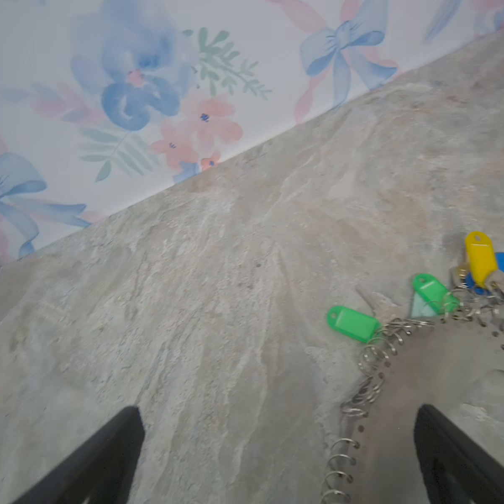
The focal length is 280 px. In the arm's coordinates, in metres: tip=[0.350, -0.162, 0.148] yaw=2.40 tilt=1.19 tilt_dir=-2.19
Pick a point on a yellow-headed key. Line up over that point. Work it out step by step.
Yellow-headed key: pixel (476, 242)
Spot straight below the gripper: (332, 468)
Gap right in the picture ≈ 0.144 m
Gap up in the picture ≈ 0.140 m
Picture right, in the arm's axes = (cos(yaw), sin(yaw)) = (cos(2.40), sin(2.40)) = (-0.737, 0.675)
Picture up, in the arm's axes = (-sin(yaw), cos(yaw)) = (-0.675, -0.737)
Move = gap right · picture right + gap up · picture up = 0.144 · (-0.737, 0.675) + 0.140 · (-0.675, -0.737) = (-0.201, -0.006) m
Goal = tip + move = (0.350, -0.162) + (-0.201, -0.006) = (0.149, -0.168) m
Length of the move = √((-0.201)² + (-0.006)²) = 0.201 m
Lined up already (within 0.02 m)? 0.201 ≥ 0.02, so no
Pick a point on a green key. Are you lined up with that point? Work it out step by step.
Green key: pixel (359, 326)
Spot straight below the gripper: (332, 468)
Gap right in the picture ≈ 0.036 m
Gap up in the picture ≈ 0.091 m
Picture right, in the arm's axes = (cos(yaw), sin(yaw)) = (cos(2.40), sin(2.40)) = (-0.737, 0.675)
Picture up, in the arm's axes = (-sin(yaw), cos(yaw)) = (-0.675, -0.737)
Move = gap right · picture right + gap up · picture up = 0.036 · (-0.737, 0.675) + 0.091 · (-0.675, -0.737) = (-0.088, -0.043) m
Goal = tip + move = (0.350, -0.162) + (-0.088, -0.043) = (0.262, -0.205) m
Length of the move = √((-0.088)² + (-0.043)²) = 0.098 m
Lined up (within 0.02 m)? 0.098 ≥ 0.02, so no
